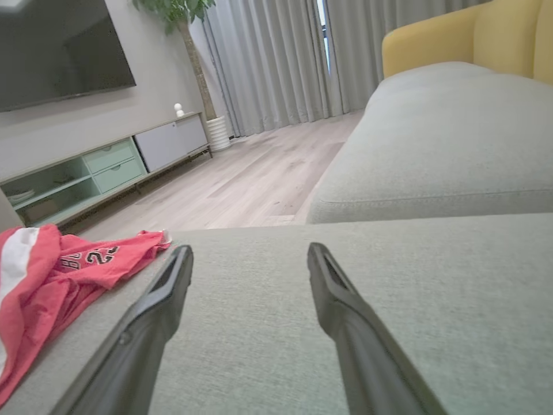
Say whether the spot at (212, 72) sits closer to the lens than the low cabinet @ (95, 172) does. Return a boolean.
False
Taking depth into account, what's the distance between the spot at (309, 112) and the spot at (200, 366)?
The distance is about 3.66 metres.
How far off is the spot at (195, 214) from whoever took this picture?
The camera is 1.60 metres from the spot at (195, 214).
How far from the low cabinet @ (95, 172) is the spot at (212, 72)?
Straight line: 2.39 metres.
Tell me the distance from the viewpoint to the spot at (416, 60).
It's 2.33 metres away.
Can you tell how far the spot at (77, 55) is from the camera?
Estimated at 2.09 metres.
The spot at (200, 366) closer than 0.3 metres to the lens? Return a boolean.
True
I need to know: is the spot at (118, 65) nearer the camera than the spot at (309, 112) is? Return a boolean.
True
